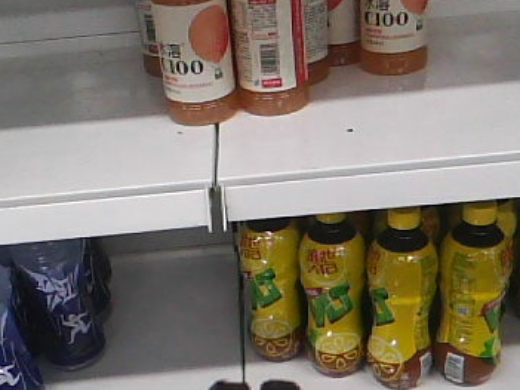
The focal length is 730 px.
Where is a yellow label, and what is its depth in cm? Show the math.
Location: (331, 267)
Edges: (308, 303), (362, 303)
Span in the image = 362 - 308 = 54 px
True span ≈ 5.4 cm
Distance from the camera = focal length · true span / span in the image = 730 · 5.4 / 54 = 73.0 cm
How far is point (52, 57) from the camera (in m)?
0.826
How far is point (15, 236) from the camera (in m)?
0.561
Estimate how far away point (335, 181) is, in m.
0.550
